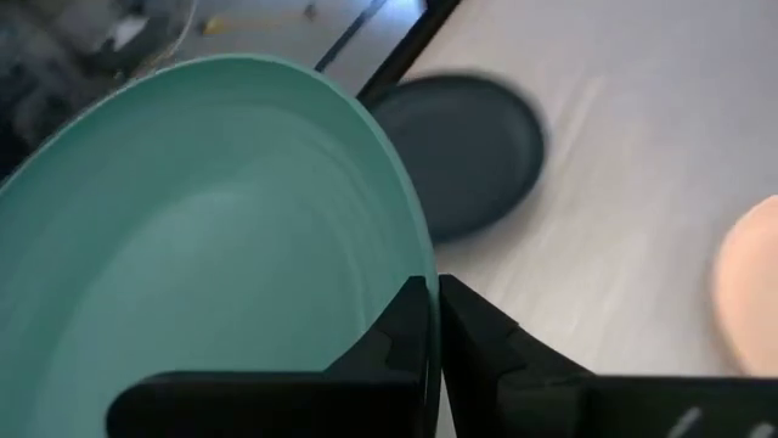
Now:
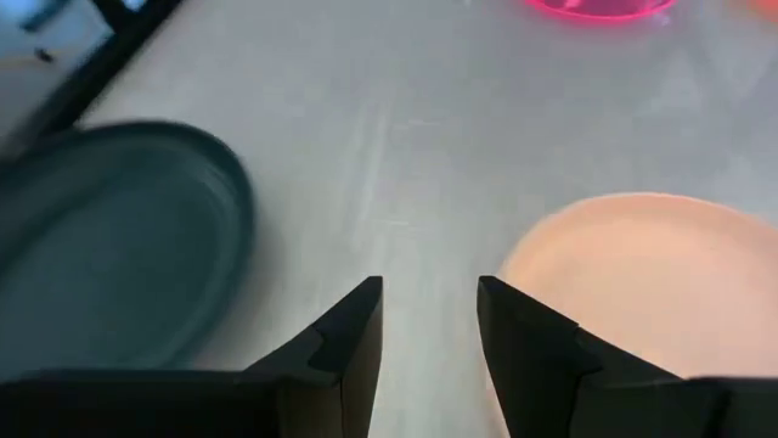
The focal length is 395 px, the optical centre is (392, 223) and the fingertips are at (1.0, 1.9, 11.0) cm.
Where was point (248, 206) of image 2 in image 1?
[539, 137]
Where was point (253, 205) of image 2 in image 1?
[542, 137]
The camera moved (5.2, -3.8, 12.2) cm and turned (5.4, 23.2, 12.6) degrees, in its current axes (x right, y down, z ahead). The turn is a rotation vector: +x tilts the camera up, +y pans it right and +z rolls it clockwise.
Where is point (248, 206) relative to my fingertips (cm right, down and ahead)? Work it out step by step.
Same point in image 1: (539, 137)
Lens distortion: small
Corrected for the turn = (539, 137) rotated by (-5.4, -23.2, -12.6) degrees = (356, 168)
Disparity in x = 356 - 248 = 108 px
Pixels from centre = 356 - 392 = -36 px
Depth = (focal length * move right - pixels from centre * move ahead) / disparity = (395 * 5.2 - (-36) * 12.2) / 108 = (2054 - (-439.2)) / 108 = 2493.2 / 108 = 23.1 cm
Right of the camera = (x - centre x) * depth / focal length = (248 - 392) * 23.1 / 395 = -8.4 cm
Down from the camera = (y - centre y) * depth / focal length = (206 - 223) * 23.1 / 395 = -1.0 cm
Offset = (right, down, depth) - fingertips = (-8.4, -1.0, 23.1) - (1.0, 1.9, 11.0) = (-9.4, -2.9, 12.1) cm
Would closing now pinch that exact spot? no
